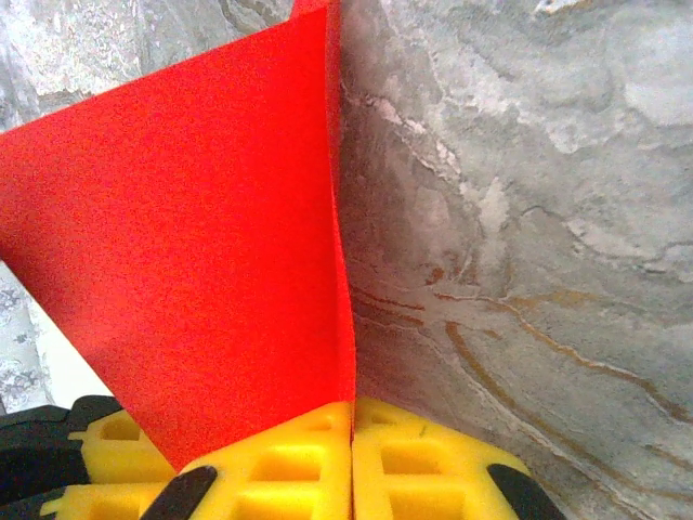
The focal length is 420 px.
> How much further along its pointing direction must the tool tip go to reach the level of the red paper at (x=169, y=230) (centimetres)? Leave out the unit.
1.4
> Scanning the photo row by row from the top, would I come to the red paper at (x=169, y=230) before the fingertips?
Yes
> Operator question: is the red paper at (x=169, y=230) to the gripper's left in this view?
Yes
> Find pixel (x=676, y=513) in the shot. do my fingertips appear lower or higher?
Higher
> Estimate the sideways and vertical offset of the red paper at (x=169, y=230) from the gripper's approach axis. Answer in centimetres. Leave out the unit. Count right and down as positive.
[-3.9, -4.0]
